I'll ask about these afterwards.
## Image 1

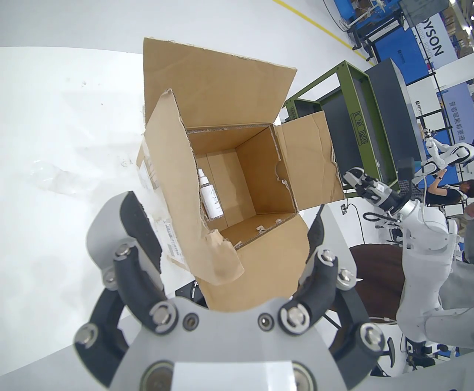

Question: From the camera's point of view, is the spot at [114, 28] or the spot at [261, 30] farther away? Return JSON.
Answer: {"answer": "spot at [261, 30]"}

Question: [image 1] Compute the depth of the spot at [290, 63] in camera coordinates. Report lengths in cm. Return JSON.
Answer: {"answer_cm": 197.2}

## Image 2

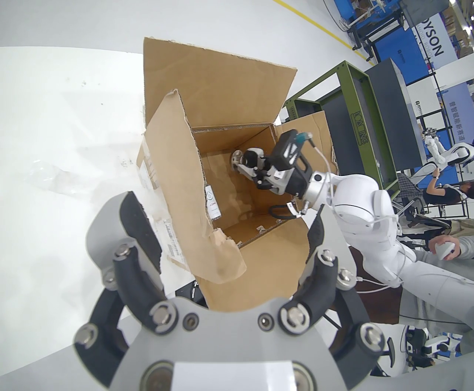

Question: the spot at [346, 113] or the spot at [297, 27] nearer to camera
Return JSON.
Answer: {"answer": "spot at [346, 113]"}

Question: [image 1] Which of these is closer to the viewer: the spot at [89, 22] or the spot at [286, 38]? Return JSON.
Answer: {"answer": "spot at [89, 22]"}

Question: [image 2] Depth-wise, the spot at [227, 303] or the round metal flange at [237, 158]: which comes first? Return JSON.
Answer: {"answer": "spot at [227, 303]"}

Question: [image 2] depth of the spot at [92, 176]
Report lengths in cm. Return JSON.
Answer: {"answer_cm": 35.4}

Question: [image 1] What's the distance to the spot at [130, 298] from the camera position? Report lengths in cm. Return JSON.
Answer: {"answer_cm": 6.4}

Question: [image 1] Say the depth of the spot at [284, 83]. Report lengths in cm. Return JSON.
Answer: {"answer_cm": 36.1}

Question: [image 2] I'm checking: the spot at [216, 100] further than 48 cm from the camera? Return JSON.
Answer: {"answer": false}

